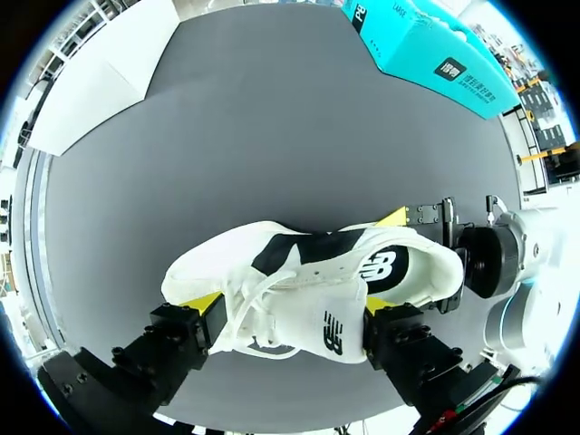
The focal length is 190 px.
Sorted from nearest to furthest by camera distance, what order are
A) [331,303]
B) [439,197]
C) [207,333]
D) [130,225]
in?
[207,333] → [331,303] → [130,225] → [439,197]

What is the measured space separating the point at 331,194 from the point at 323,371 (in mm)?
251

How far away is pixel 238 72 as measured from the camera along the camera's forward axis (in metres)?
0.22

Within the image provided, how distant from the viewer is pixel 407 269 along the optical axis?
0.18 metres

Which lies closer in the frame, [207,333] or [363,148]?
[207,333]

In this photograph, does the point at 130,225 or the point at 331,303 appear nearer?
the point at 331,303

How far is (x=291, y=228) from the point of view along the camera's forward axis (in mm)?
217

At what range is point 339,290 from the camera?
104mm

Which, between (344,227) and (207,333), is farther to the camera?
(344,227)

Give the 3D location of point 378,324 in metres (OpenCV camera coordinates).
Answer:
(0.040, 0.045, 0.069)

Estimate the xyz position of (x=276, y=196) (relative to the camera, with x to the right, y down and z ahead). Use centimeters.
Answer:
(-1.3, -3.0, 21.6)

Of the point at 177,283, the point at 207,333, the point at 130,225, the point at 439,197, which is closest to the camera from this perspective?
the point at 207,333

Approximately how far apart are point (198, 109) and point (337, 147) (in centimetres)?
19.9

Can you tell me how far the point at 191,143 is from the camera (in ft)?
0.70

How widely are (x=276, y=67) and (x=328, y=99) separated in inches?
3.79

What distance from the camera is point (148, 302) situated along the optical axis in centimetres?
20.6

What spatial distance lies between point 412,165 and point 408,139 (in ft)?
0.14

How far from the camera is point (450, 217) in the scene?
15.6cm

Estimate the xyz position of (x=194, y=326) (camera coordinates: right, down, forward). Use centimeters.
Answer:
(-4.2, 4.6, 6.8)

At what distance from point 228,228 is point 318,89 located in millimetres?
224

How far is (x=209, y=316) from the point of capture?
3.30 inches

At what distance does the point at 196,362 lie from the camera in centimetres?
6.3

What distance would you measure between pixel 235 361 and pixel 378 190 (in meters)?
0.30
